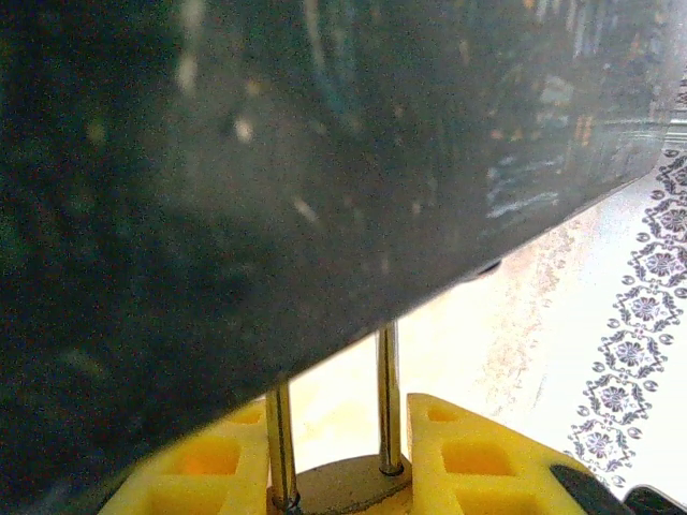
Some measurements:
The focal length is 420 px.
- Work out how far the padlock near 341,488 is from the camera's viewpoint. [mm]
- 77 mm
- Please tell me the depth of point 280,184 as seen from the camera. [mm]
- 46 mm
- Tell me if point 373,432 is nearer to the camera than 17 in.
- yes
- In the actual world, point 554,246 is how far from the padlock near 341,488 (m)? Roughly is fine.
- 0.38 m
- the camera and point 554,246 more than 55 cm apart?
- no
